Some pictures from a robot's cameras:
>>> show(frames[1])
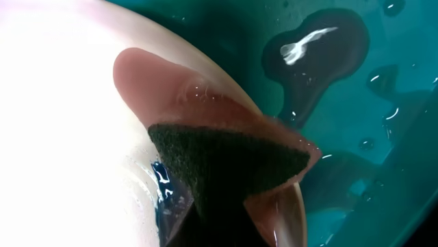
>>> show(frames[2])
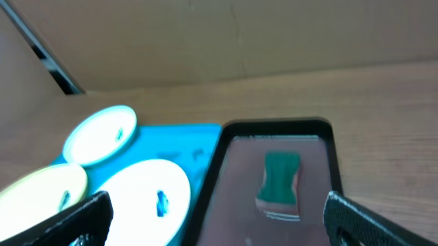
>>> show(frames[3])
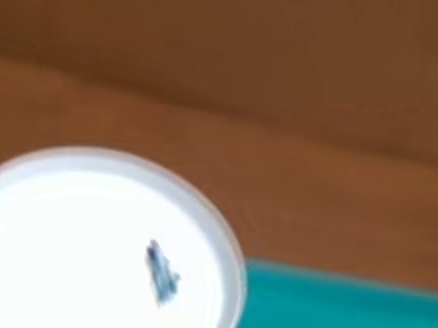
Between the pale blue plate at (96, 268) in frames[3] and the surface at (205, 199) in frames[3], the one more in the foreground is the pale blue plate at (96, 268) in frames[3].
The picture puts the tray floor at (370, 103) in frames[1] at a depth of 8.5 cm.
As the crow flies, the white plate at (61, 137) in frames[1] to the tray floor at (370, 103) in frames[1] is 12.8 cm.
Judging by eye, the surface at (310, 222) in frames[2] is 28.0 cm from the camera.
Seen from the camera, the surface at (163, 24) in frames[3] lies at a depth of 62.9 cm.
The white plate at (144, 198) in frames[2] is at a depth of 37.8 cm.
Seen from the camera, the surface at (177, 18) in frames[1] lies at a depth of 8.1 cm.
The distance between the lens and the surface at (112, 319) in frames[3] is 40.6 cm.
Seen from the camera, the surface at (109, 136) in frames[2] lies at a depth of 55.6 cm.
